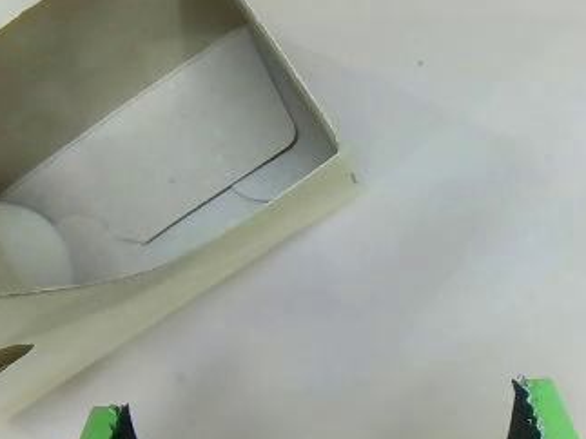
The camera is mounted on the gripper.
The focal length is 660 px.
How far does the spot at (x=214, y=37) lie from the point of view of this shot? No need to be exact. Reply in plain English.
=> The camera is separated from the spot at (x=214, y=37) by 26 centimeters.
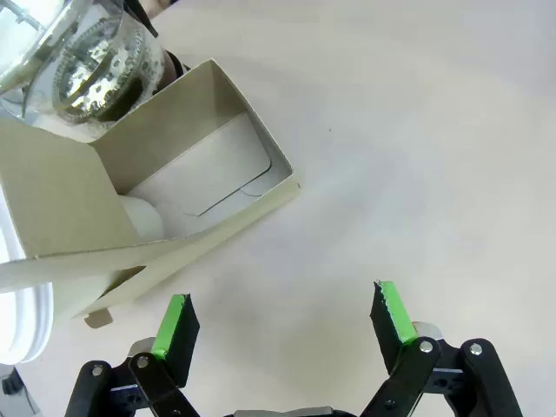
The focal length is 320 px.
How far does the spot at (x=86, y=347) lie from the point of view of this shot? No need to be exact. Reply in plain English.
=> The camera is separated from the spot at (x=86, y=347) by 26 centimeters.
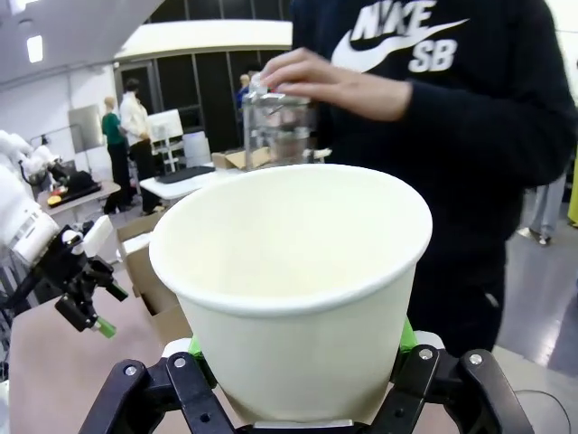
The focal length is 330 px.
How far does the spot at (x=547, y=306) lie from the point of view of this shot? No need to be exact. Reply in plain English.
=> The camera is separated from the spot at (x=547, y=306) by 160 centimeters.
